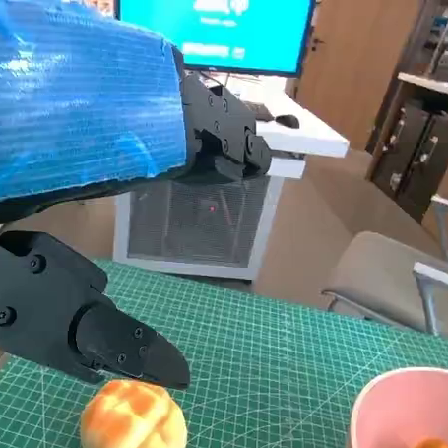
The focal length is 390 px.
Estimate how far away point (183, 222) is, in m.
1.652
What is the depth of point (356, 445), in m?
0.220
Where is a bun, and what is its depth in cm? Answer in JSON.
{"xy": [133, 425], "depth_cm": 26.7}
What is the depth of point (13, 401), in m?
0.317
